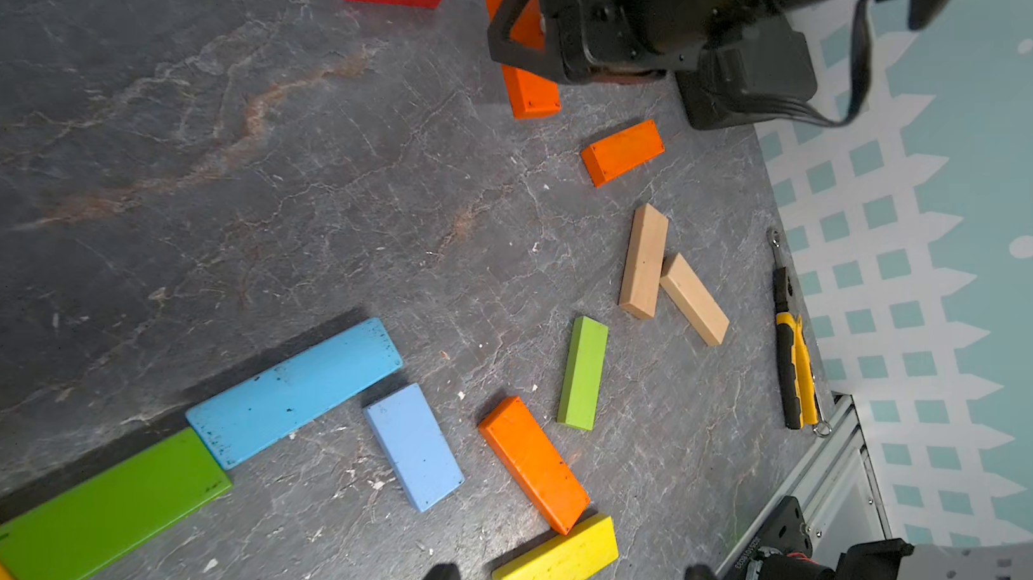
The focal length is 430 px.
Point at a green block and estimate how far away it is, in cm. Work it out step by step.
Pixel: (91, 525)
Edges: (88, 480), (132, 549)
Apparent size = sqrt((132 - 88)**2 + (549 - 480)**2) = 82 px
Actual size ~ 2.9 cm
Depth = focal length * actual size / apparent size = 430 * 2.9 / 82 = 15.2 cm
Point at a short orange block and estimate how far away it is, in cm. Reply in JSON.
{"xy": [620, 152], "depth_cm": 34.9}
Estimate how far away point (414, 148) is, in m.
0.260
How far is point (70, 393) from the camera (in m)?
0.166
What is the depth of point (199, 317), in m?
0.192
